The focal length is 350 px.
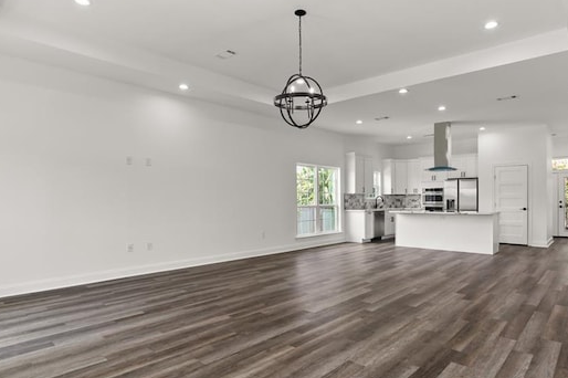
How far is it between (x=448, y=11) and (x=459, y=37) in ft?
2.45

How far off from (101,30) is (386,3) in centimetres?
339

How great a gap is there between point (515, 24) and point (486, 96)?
7.56 ft

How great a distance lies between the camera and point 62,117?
525cm

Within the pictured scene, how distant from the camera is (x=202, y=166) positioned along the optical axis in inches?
268

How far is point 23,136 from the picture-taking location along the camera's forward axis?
4.93m

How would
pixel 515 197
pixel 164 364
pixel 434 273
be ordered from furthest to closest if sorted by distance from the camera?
pixel 515 197
pixel 434 273
pixel 164 364

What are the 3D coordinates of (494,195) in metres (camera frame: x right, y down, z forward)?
(5.76, 0.17, 9.40)

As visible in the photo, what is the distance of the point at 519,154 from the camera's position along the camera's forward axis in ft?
29.5

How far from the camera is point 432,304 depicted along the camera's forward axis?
389 centimetres

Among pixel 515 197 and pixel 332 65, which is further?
pixel 515 197

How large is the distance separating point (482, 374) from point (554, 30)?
423 centimetres

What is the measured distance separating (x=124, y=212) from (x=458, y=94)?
5915 millimetres

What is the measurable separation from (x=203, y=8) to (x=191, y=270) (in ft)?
13.4

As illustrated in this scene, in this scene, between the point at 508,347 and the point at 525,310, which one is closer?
the point at 508,347

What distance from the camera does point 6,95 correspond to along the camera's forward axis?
15.8 ft

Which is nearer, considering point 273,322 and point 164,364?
point 164,364

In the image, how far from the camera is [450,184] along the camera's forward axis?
34.4ft

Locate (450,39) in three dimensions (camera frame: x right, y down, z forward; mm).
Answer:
(2145, -1918, 4544)

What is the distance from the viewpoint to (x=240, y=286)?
4927 mm

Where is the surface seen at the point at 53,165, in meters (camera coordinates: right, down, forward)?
(-3.20, -0.32, 5.14)

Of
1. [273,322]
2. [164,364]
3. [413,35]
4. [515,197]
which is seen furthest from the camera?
[515,197]

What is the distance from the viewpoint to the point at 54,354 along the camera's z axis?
2898 millimetres
